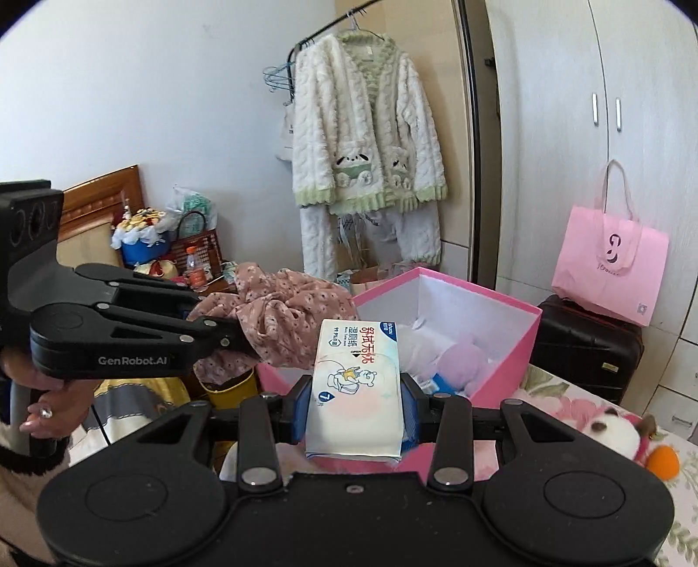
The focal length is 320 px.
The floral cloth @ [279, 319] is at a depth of 178 millimeters.
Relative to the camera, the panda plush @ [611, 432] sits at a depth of 226 millimeters.
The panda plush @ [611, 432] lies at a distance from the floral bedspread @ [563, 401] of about 135 millimeters.
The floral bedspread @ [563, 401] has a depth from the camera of 357 millimeters.
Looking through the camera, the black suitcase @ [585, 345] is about 689 millimeters away.
